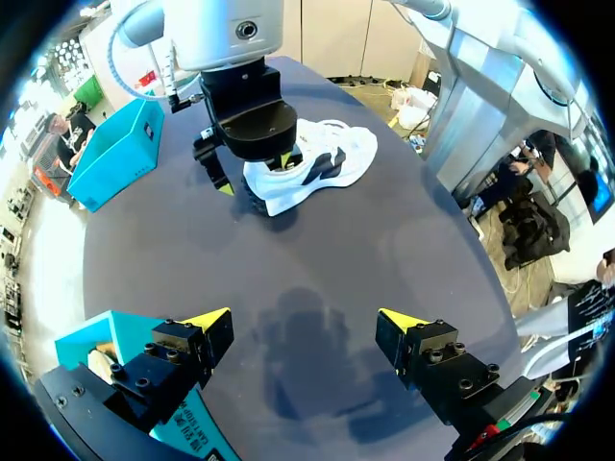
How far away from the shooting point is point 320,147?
0.966 ft

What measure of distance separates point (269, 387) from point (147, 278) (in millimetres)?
302

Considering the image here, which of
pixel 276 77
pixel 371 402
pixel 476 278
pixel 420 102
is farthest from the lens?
pixel 420 102

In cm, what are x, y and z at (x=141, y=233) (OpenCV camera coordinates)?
(-36.4, -0.3, 34.3)

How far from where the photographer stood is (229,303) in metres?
0.295

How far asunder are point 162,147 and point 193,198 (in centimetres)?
28.4

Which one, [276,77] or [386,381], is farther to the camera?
[386,381]

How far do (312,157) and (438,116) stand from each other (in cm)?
69.0

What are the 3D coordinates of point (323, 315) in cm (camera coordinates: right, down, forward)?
(2.7, 12.1, 29.0)

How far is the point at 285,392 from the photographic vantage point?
0.238 metres

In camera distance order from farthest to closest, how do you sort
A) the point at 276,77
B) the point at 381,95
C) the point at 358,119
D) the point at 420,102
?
the point at 381,95 → the point at 420,102 → the point at 358,119 → the point at 276,77

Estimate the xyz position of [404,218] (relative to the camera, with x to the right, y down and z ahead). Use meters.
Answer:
(0.190, -0.032, 0.360)

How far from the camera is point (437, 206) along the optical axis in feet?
1.225

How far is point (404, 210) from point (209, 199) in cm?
38.9

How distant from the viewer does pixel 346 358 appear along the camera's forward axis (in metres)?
0.261

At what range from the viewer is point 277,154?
0.169 m

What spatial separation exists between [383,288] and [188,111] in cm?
79.7

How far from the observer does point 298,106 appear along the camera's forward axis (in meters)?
0.516

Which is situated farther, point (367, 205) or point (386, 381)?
point (367, 205)

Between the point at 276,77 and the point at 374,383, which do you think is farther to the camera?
the point at 374,383

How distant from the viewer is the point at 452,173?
62.8cm

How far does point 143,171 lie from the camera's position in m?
0.407

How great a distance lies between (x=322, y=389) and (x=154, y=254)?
390 millimetres
